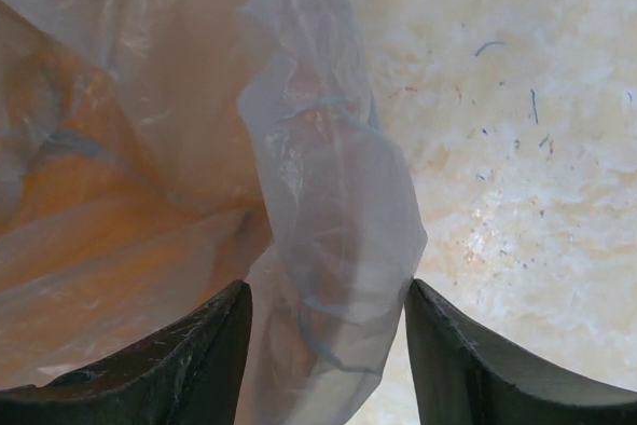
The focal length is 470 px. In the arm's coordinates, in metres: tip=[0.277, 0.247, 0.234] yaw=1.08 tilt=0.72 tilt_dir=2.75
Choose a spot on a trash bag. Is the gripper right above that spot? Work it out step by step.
Trash bag: at (140, 154)
Spot straight below the gripper: (327, 287)
Error right in the picture: about -0.142 m
Error up in the picture: about 0.041 m
Picture right, in the arm's axes = (cos(yaw), sin(yaw)) = (cos(1.08), sin(1.08)) = (0.471, 0.882)
Picture up, in the arm's axes = (-sin(yaw), cos(yaw)) = (-0.882, 0.471)
Move = error right * picture right + error up * picture up = -0.142 * (0.471, 0.882) + 0.041 * (-0.882, 0.471) = (-0.103, -0.106) m
New position = tip + move = (0.277, 0.247) + (-0.103, -0.106) = (0.174, 0.141) m
Distance to move = sqrt((-0.103)^2 + (-0.106)^2) = 0.148 m
Lined up (within 0.02 m)? 0.148 >= 0.02, so no
